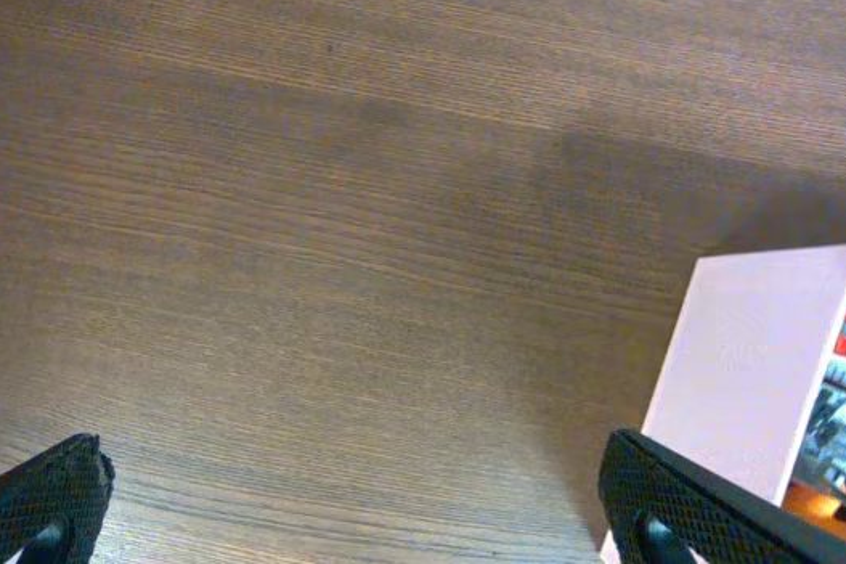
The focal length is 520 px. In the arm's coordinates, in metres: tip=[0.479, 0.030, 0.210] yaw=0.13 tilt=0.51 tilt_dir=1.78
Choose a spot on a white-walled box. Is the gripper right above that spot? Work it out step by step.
White-walled box: pixel (761, 317)
Going straight down, the gripper lands at: (371, 351)
Offset right in the picture ≈ 0.186 m
Offset up in the picture ≈ 0.024 m
Picture right, in the arm's axes = (cos(yaw), sin(yaw)) = (cos(0.13), sin(0.13)) = (0.992, 0.130)
Picture up, in the arm's axes = (-sin(yaw), cos(yaw)) = (-0.130, 0.992)
Move = offset right · picture right + offset up · picture up = 0.186 · (0.992, 0.130) + 0.024 · (-0.130, 0.992) = (0.181, 0.048) m
Target = tip + move = (0.479, 0.030) + (0.181, 0.048) = (0.660, 0.078) m
Distance to move = √(0.181² + 0.048²) = 0.187 m
Lined up (within 0.02 m)? 0.187 ≥ 0.02, so no
